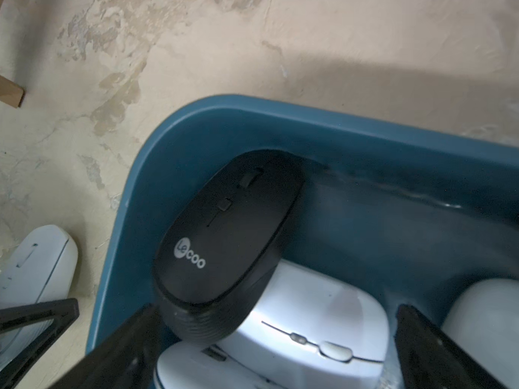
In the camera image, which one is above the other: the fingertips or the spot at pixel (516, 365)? the fingertips
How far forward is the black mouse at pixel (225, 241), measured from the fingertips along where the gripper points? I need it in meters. 0.032 m
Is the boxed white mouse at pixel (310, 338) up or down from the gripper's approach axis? down
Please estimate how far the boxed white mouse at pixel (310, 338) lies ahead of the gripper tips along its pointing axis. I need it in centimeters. 1.7 cm
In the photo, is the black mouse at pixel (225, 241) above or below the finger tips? above
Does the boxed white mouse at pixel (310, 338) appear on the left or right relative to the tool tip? right
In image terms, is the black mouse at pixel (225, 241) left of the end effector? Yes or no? yes
